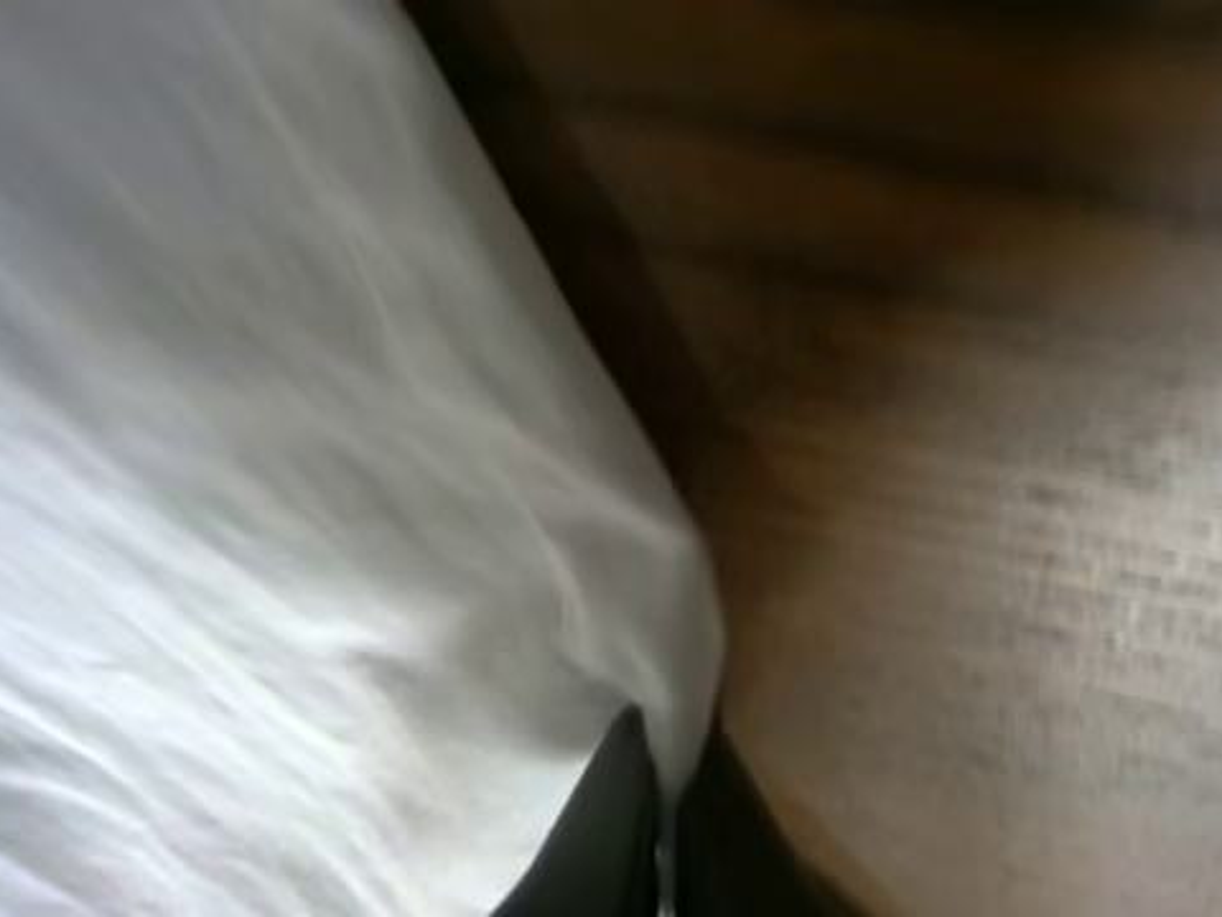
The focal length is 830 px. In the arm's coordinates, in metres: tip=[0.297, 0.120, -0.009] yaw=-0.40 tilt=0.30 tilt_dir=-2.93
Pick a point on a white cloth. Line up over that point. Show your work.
White cloth: pixel (283, 584)
Spot straight below the gripper: (667, 745)
Error right in the picture ≈ -0.047 m
Error up in the picture ≈ 0.015 m
Picture right, in the arm's axes = (cos(yaw), sin(yaw)) = (cos(-0.40), sin(-0.40)) = (0.921, -0.389)
Picture up, in the arm's axes = (-sin(yaw), cos(yaw)) = (0.389, 0.921)
Move = error right * picture right + error up * picture up = -0.047 * (0.921, -0.389) + 0.015 * (0.389, 0.921) = (-0.037, 0.032) m
Target = tip + move = (0.297, 0.120) + (-0.037, 0.032) = (0.260, 0.152) m
Length of the move = sqrt((-0.037)^2 + 0.032^2) = 0.049 m
Lined up already (within 0.02 m)? 0.049 >= 0.02, so no
